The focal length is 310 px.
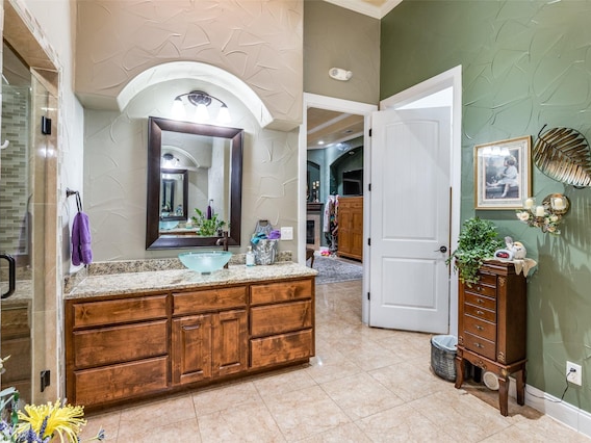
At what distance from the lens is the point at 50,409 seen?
65 cm

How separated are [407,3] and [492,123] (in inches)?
70.5

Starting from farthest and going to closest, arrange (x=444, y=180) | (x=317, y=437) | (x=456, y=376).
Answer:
(x=444, y=180) → (x=456, y=376) → (x=317, y=437)

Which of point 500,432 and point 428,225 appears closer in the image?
point 500,432

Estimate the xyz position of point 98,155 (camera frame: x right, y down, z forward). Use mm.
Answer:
(-1526, -511, 2405)

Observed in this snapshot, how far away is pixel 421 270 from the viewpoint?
3348 mm

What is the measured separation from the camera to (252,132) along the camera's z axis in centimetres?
293

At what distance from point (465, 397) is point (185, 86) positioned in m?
3.31

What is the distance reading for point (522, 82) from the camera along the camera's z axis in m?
2.28

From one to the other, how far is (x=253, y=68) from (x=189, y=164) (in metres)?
0.98

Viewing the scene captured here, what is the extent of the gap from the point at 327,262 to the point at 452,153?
209 inches

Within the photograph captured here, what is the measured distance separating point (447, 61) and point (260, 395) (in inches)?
129

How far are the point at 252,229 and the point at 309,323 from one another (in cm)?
100

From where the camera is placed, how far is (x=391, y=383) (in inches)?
96.1

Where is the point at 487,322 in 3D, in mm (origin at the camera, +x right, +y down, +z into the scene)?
(1330, 703, 2162)

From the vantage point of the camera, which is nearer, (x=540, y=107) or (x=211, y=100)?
(x=540, y=107)

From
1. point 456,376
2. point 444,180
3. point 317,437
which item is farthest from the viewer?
point 444,180

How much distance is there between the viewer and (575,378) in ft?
6.50

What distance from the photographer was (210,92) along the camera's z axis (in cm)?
277

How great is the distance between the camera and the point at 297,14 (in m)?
2.77

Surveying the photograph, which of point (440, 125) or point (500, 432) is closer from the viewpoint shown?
point (500, 432)

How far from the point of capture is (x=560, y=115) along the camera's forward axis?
6.75 feet

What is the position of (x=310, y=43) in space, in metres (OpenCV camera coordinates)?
(0.16, -1.86, 3.25)
